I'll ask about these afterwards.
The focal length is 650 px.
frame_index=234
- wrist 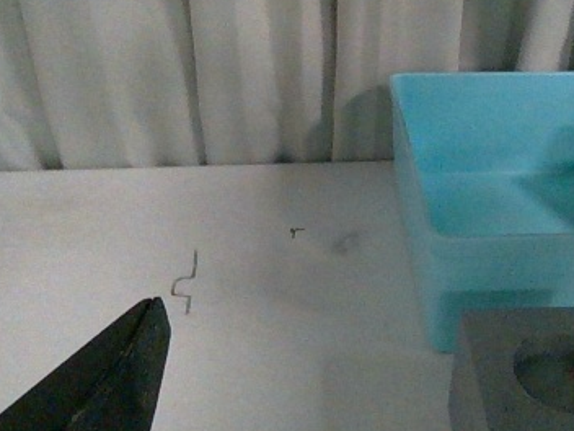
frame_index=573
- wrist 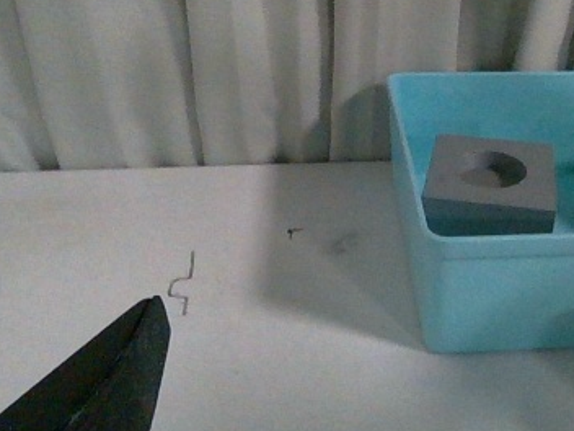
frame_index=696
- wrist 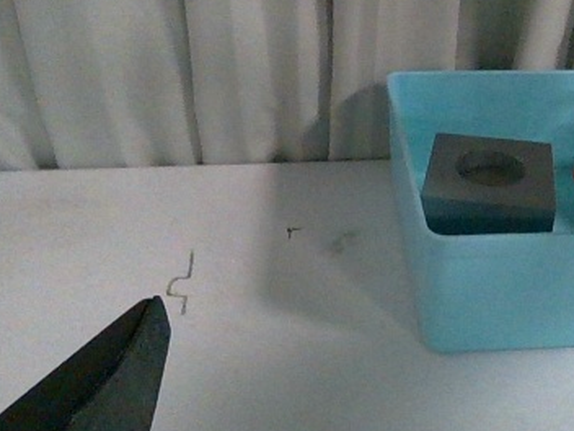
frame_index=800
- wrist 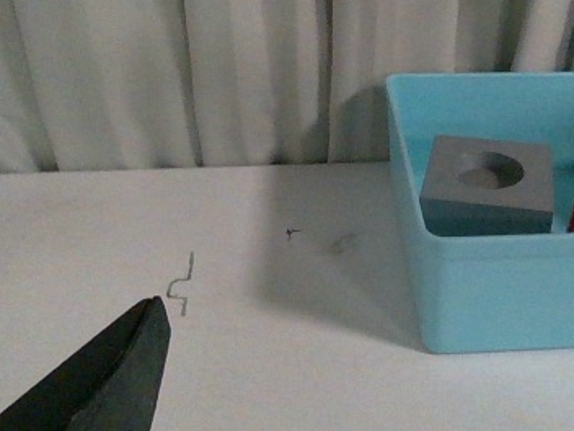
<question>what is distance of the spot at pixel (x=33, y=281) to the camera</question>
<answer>20.7 inches</answer>
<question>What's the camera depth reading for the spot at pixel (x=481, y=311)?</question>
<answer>15.9 inches</answer>
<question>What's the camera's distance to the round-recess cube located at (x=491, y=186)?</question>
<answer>18.1 inches</answer>
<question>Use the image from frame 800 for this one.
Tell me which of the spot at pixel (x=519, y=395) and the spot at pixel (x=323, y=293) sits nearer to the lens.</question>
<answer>the spot at pixel (x=519, y=395)</answer>
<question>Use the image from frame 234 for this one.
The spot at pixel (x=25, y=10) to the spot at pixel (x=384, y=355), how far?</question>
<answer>15.7 inches</answer>
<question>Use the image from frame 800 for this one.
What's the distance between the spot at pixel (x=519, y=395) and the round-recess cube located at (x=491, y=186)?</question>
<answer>5.7 inches</answer>
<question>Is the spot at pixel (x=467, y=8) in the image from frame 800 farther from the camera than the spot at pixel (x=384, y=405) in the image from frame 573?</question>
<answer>yes</answer>
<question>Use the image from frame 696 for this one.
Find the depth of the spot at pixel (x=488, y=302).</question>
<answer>15.7 inches</answer>
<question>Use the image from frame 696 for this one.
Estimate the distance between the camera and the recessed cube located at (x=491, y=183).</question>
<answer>18.0 inches</answer>
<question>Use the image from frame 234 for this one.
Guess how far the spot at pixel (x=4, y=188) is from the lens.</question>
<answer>25.0 inches</answer>
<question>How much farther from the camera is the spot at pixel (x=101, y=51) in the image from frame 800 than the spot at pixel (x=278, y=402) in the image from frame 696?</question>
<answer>6.0 inches</answer>
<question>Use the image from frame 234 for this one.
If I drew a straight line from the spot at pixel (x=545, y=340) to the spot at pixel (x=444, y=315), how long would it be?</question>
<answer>3.3 inches</answer>
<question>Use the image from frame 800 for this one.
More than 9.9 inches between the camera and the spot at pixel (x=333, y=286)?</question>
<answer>yes</answer>
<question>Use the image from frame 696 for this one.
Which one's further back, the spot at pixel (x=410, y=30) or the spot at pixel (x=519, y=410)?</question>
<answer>the spot at pixel (x=410, y=30)</answer>
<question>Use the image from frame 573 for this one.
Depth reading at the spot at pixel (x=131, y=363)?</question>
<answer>3.6 inches</answer>
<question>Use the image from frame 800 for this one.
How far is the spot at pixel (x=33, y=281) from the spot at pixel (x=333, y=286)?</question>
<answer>9.1 inches</answer>
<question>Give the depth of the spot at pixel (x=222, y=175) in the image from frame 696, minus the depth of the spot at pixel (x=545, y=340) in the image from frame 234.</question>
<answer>11.7 inches</answer>
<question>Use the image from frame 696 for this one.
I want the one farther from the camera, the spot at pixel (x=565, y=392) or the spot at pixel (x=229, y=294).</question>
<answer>the spot at pixel (x=229, y=294)</answer>
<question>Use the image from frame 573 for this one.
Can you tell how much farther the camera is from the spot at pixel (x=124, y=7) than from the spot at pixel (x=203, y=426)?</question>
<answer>5.6 inches</answer>
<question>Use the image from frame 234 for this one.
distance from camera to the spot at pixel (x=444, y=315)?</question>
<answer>16.1 inches</answer>
